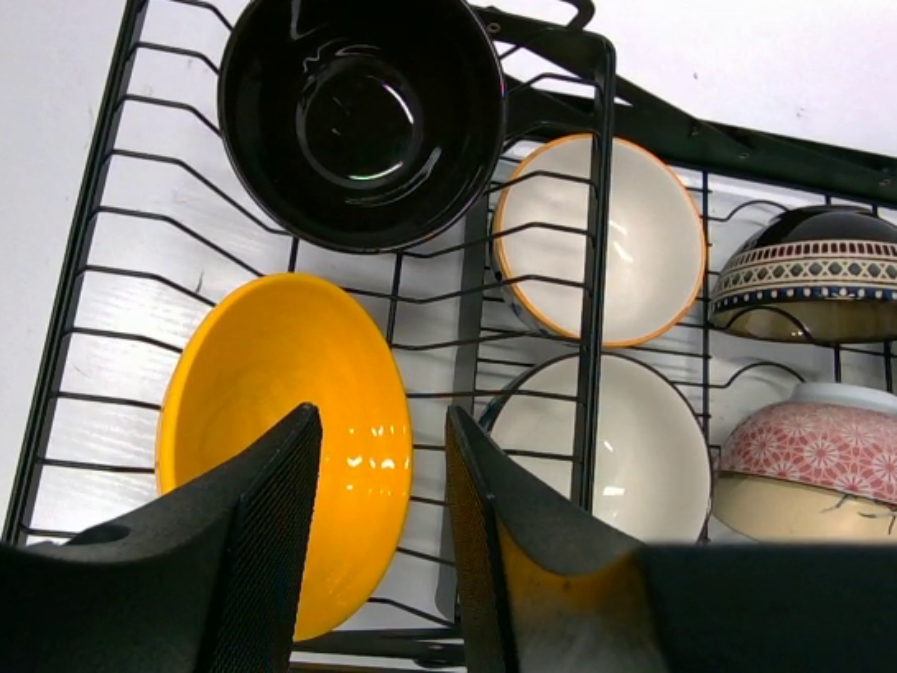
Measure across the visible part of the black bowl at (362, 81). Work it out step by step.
Physical span ~ 11.0 cm
Opposite edges: (219, 102), (502, 102)
Span in pixels = 502 - 219 = 283 px
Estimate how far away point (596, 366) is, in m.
0.257
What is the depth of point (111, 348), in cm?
35.0
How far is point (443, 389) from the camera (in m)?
0.377
